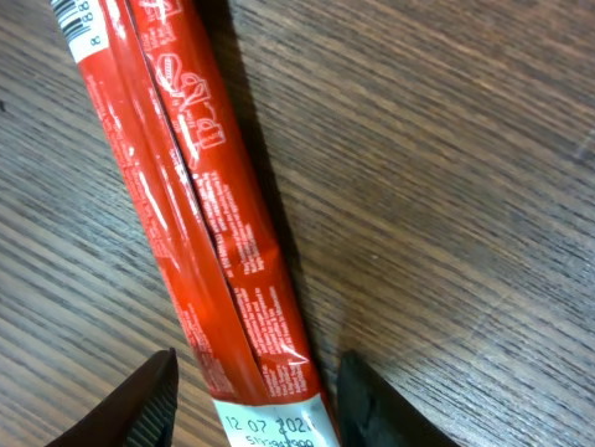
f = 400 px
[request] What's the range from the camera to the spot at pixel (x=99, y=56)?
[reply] Approx. 72 mm
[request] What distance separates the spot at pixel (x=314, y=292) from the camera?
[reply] Approx. 92 mm
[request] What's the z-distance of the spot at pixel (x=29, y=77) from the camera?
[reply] Approx. 89 mm
